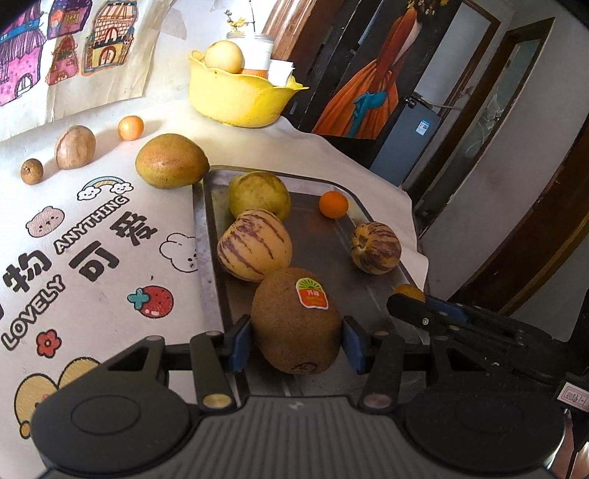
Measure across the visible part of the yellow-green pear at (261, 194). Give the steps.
True span ≈ 5.6 cm
Endpoints: (227, 192), (290, 197)
Span in the image = √((290 − 227)² + (197 − 192)²) = 63 px
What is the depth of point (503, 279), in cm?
68.2
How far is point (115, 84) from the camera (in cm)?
25.6
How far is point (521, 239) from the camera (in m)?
0.66
